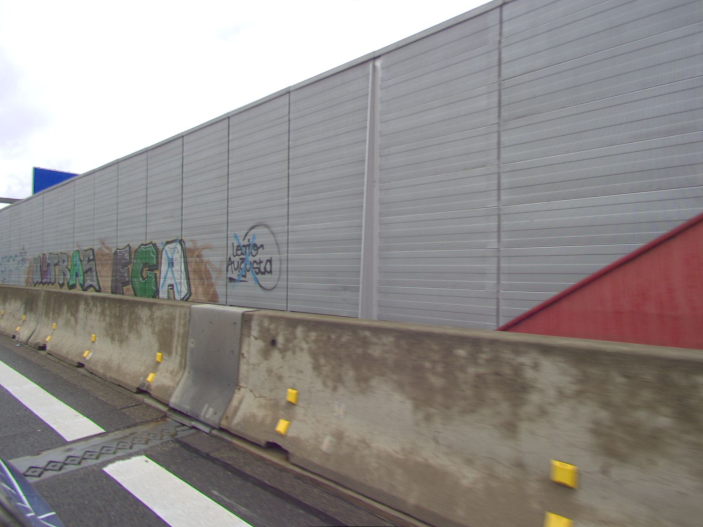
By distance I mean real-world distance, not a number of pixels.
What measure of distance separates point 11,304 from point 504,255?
10.4 meters

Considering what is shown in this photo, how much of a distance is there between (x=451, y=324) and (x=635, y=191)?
98.4 inches

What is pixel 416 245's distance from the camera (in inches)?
239

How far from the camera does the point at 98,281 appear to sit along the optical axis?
14288 mm

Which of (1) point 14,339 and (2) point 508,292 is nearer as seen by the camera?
(2) point 508,292

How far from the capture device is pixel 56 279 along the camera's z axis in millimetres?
17275

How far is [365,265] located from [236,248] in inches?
139

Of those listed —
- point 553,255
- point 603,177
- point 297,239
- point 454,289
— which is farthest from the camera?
point 297,239

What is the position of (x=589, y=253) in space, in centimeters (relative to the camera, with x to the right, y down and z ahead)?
(252, -10, 460)

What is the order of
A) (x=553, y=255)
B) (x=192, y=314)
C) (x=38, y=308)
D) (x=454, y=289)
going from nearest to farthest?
(x=553, y=255) → (x=454, y=289) → (x=38, y=308) → (x=192, y=314)

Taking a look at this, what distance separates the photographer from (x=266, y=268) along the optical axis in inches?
327

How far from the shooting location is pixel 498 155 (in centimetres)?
528

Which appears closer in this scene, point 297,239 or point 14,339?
point 297,239

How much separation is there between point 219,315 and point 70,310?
9.74 ft

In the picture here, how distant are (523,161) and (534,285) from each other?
54.8 inches

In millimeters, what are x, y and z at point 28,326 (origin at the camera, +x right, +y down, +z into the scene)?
(-6211, 1174, 8524)

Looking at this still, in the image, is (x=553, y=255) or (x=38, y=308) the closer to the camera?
(x=553, y=255)

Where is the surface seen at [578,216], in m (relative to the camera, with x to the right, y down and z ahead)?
(2.44, -0.49, 4.67)

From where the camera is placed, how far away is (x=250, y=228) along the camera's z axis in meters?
8.74

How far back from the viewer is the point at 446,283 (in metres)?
5.75

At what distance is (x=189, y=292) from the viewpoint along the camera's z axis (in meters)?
10.3

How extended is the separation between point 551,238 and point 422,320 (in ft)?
6.49

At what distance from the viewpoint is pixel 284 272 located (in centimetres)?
797
